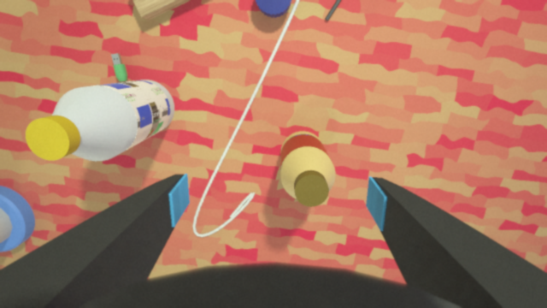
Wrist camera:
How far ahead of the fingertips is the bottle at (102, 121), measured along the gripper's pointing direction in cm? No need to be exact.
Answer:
10
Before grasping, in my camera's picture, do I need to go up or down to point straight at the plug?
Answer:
up
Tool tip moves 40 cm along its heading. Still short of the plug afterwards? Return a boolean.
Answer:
False
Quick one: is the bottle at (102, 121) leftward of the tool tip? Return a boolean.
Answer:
True
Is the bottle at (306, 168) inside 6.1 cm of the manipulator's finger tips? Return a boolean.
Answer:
False
